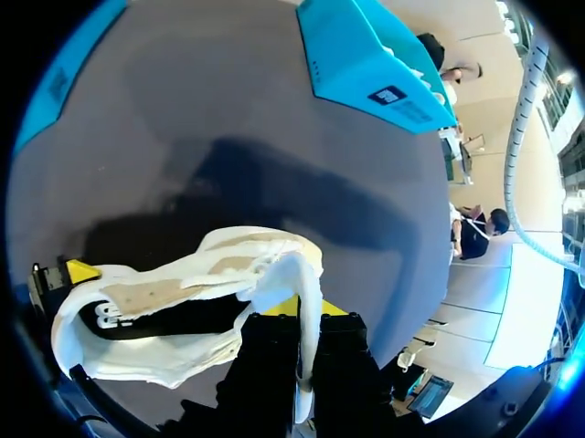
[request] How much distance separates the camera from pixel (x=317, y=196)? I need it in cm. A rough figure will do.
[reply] 26 centimetres
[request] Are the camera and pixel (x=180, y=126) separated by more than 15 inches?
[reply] no
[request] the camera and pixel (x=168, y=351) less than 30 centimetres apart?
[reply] yes
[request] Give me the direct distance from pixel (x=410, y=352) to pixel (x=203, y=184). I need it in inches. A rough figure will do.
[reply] 81 inches
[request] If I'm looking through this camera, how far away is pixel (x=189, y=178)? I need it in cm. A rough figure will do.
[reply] 17 centimetres
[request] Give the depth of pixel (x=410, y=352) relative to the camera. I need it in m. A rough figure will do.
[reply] 1.34 metres
